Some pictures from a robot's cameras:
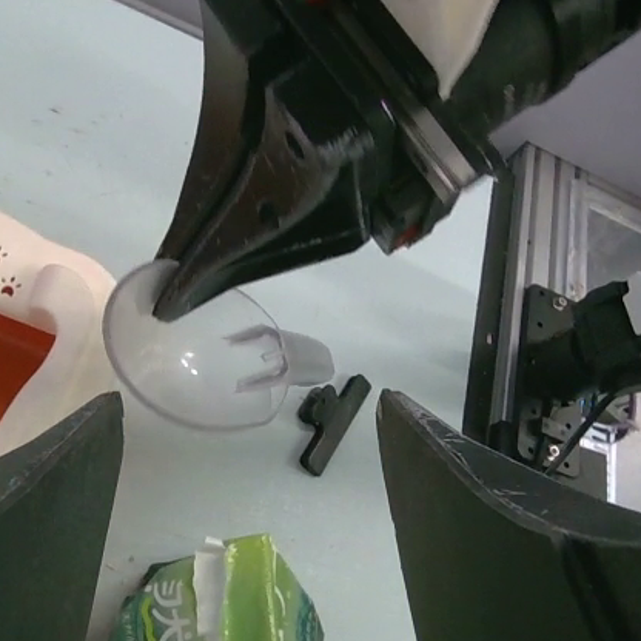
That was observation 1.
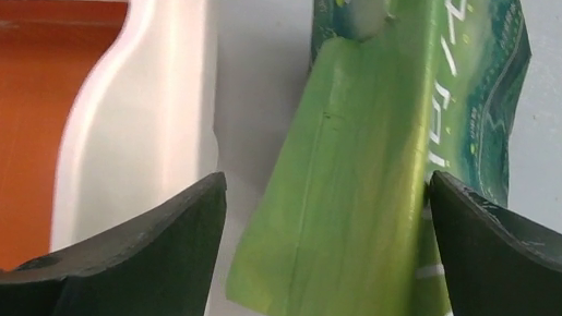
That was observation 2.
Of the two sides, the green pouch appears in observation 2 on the right.
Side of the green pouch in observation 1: left.
